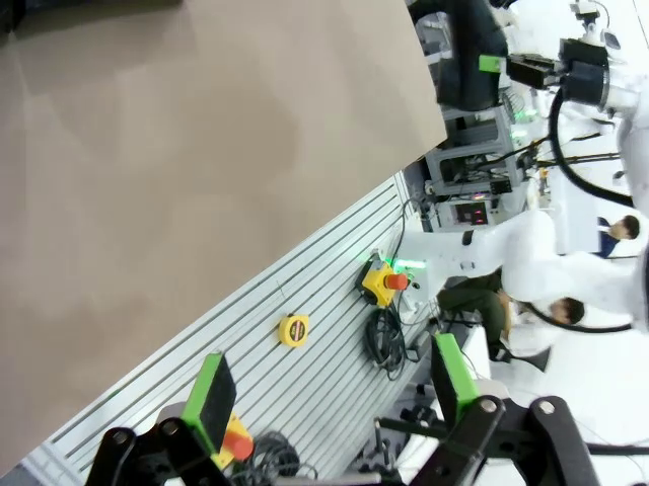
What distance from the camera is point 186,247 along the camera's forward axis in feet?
1.269

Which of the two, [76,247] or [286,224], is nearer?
[76,247]

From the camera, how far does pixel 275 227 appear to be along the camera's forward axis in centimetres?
48.5

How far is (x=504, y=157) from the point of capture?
2.494 metres

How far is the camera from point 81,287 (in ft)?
0.973

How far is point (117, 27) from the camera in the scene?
0.308 metres

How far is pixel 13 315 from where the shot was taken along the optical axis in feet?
0.793

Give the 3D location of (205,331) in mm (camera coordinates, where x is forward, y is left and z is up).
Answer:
(555, 193, -132)

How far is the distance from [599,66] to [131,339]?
63.3 cm

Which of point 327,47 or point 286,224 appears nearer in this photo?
point 286,224

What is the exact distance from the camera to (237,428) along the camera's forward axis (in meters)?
0.517

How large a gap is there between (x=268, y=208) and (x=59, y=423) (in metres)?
0.362

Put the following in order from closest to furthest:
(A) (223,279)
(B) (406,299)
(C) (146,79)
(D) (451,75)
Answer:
(C) (146,79), (A) (223,279), (D) (451,75), (B) (406,299)

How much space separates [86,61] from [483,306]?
2730mm

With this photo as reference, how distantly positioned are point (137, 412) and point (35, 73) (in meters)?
0.462

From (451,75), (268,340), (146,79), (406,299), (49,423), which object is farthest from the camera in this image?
(406,299)

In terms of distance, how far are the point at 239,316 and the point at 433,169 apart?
243.8cm

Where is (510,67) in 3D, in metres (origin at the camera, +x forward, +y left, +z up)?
(0.409, -0.245, 0.243)

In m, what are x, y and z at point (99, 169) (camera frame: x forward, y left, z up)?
(0.311, 0.225, 0.078)

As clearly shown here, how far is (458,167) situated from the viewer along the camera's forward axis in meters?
2.795

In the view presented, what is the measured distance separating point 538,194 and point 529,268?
2.339 meters

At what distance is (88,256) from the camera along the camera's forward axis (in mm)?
303

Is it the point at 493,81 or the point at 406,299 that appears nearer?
the point at 493,81
